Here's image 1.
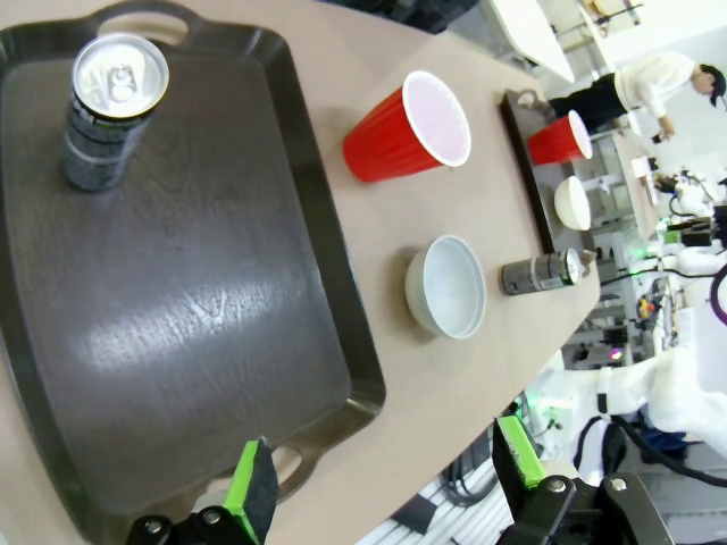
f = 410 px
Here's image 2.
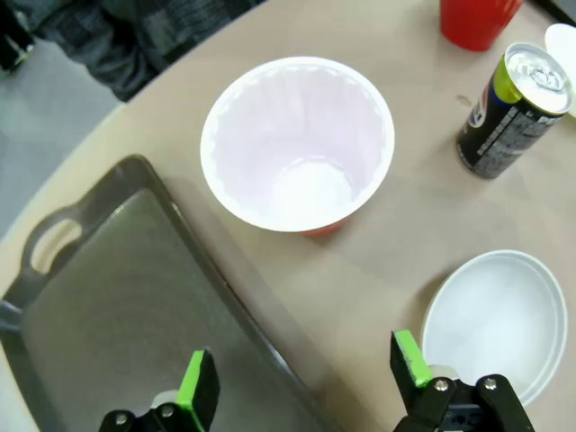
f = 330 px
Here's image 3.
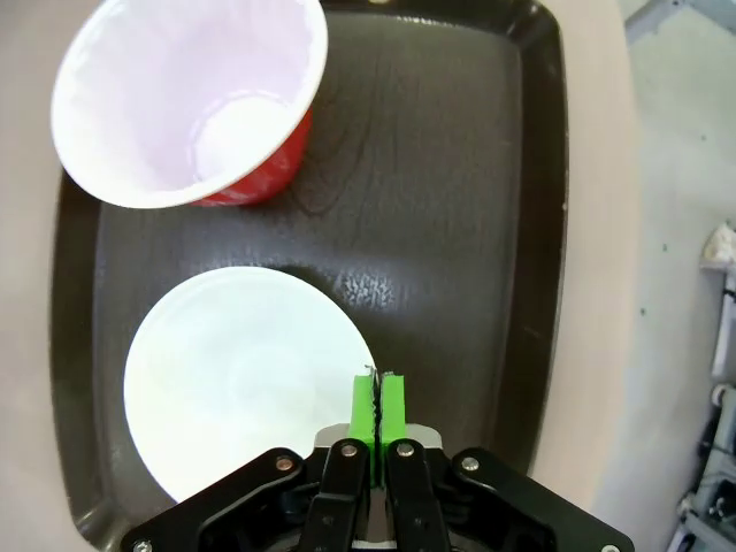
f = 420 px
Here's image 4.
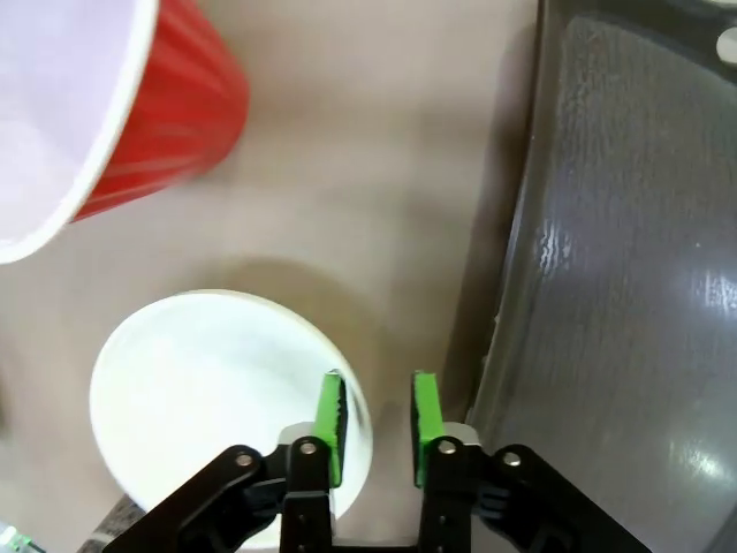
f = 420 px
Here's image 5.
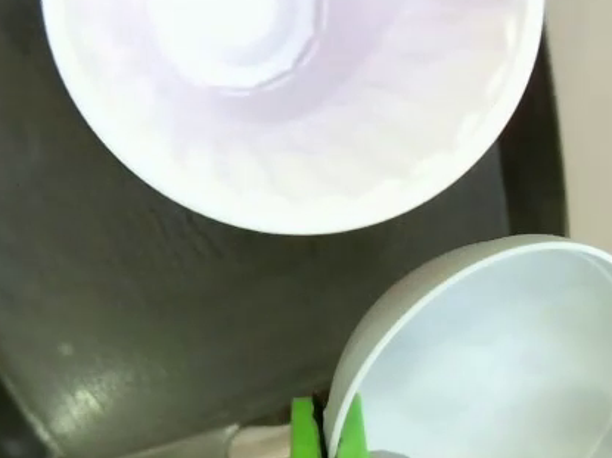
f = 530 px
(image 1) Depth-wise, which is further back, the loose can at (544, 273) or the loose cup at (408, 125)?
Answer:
The loose can
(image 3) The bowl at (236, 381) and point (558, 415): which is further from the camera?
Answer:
Point (558, 415)
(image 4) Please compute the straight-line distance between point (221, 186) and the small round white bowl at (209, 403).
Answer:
9.8 cm
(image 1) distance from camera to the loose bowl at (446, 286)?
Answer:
48.4 cm
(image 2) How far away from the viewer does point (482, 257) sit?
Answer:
19.7 cm
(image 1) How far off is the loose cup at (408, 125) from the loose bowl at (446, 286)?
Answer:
21.0 cm
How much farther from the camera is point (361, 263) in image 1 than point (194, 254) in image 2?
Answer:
18.9 cm
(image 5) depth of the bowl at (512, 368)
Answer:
15.8 cm
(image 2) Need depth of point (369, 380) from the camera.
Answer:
22.4 cm
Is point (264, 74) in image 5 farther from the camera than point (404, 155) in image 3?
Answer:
No
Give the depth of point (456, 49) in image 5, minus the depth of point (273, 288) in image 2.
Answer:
-11.5 cm
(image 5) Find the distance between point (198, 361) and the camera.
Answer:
23.7 cm
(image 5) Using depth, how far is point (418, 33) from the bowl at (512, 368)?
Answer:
10.8 cm
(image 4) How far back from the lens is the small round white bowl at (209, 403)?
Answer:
17.6 cm
